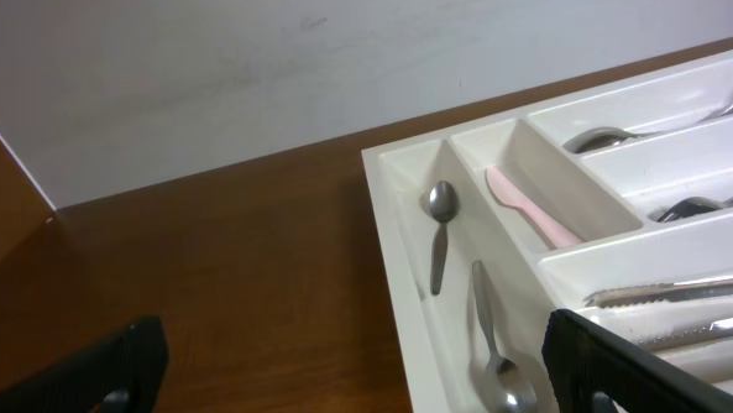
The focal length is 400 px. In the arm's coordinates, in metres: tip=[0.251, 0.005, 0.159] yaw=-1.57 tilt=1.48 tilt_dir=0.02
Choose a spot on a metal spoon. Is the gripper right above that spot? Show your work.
Metal spoon: pixel (507, 387)
Spot straight below the gripper: below the picture
Gap right in the picture ≈ 0.052 m
Gap up in the picture ≈ 0.077 m
Picture right, in the arm's axes = (cos(yaw), sin(yaw)) = (cos(-1.57), sin(-1.57)) = (0.001, -1.000)
Picture up, in the arm's axes = (-sin(yaw), cos(yaw)) = (1.000, 0.001)
Move = gap right · picture right + gap up · picture up = 0.052 · (0.001, -1.000) + 0.077 · (1.000, 0.001) = (0.077, -0.052) m
Goal = tip + move = (0.251, 0.005) + (0.077, -0.052) = (0.328, -0.047) m
Distance to move = √(0.077² + (-0.052)²) = 0.093 m
Lined up (within 0.02 m)? 0.093 ≥ 0.02, so no
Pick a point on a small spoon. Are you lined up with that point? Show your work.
Small spoon: pixel (602, 136)
Spot straight below the gripper: below the picture
Gap right in the picture ≈ 0.224 m
Gap up in the picture ≈ 0.316 m
Picture right, in the arm's axes = (cos(yaw), sin(yaw)) = (cos(-1.57), sin(-1.57)) = (0.001, -1.000)
Picture up, in the arm's axes = (-sin(yaw), cos(yaw)) = (1.000, 0.001)
Move = gap right · picture right + gap up · picture up = 0.224 · (0.001, -1.000) + 0.316 · (1.000, 0.001) = (0.316, -0.224) m
Goal = tip + move = (0.251, 0.005) + (0.316, -0.224) = (0.567, -0.219) m
Distance to move = √(0.316² + (-0.224)²) = 0.387 m
Lined up (within 0.02 m)? 0.387 ≥ 0.02, so no
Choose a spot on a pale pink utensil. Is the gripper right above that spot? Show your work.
Pale pink utensil: pixel (512, 198)
Spot straight below the gripper: below the picture
Gap right in the picture ≈ 0.111 m
Gap up in the picture ≈ 0.254 m
Picture right, in the arm's axes = (cos(yaw), sin(yaw)) = (cos(-1.57), sin(-1.57)) = (0.001, -1.000)
Picture up, in the arm's axes = (-sin(yaw), cos(yaw)) = (1.000, 0.001)
Move = gap right · picture right + gap up · picture up = 0.111 · (0.001, -1.000) + 0.254 · (1.000, 0.001) = (0.254, -0.111) m
Goal = tip + move = (0.251, 0.005) + (0.254, -0.111) = (0.505, -0.106) m
Distance to move = √(0.254² + (-0.111)²) = 0.277 m
Lined up (within 0.02 m)? 0.277 ≥ 0.02, so no
